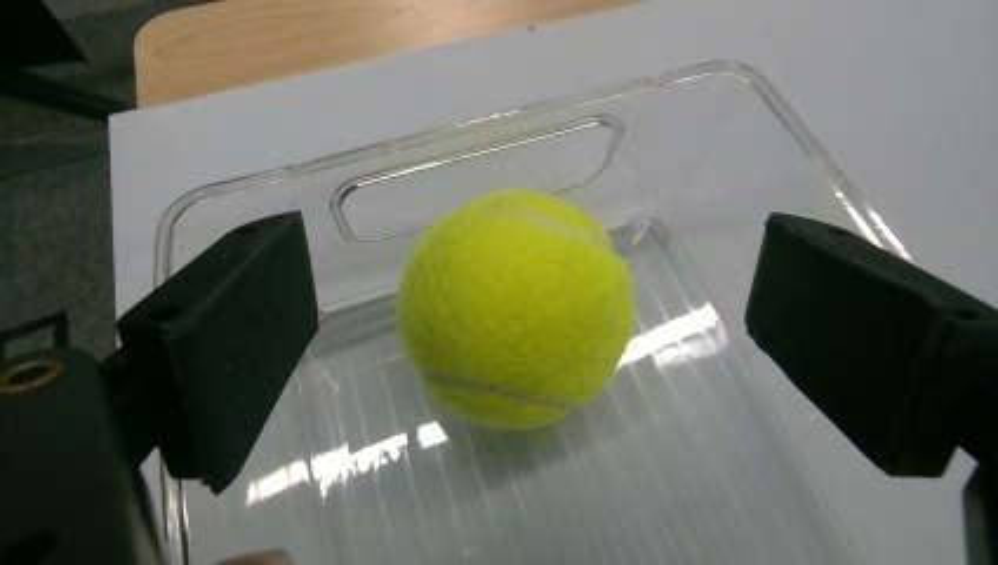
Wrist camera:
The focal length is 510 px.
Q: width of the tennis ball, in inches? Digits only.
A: 2.3
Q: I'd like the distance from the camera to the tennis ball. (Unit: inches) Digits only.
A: 4.7
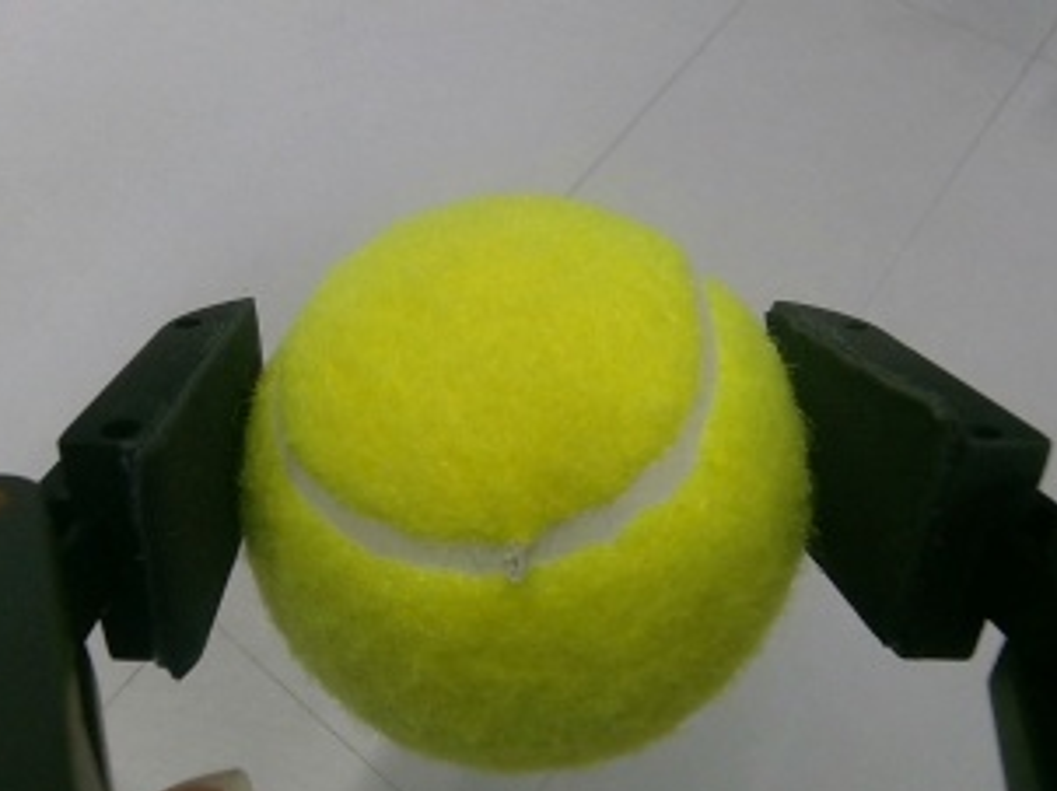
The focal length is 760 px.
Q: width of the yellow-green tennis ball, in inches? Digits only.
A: 2.5
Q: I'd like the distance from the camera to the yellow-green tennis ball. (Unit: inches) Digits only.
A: 3.0
